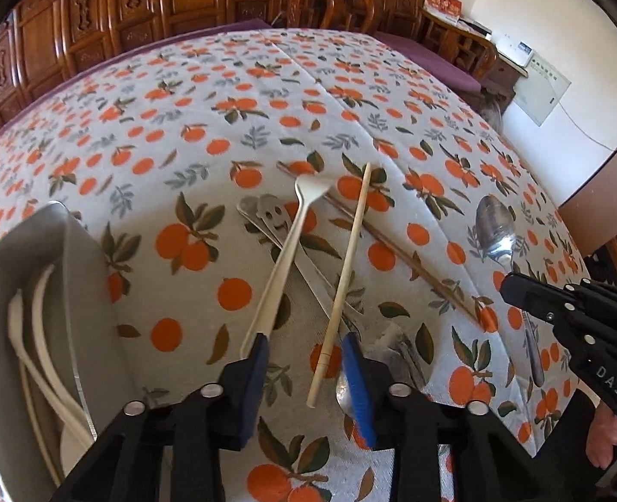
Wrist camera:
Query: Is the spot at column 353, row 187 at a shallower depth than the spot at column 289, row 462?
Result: No.
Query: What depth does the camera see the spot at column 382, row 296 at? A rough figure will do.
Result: 6 inches.
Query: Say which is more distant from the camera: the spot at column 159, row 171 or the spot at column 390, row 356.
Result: The spot at column 159, row 171.
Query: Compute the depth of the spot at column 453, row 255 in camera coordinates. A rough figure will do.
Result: 8 inches.
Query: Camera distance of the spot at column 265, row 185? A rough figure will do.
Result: 8 inches.
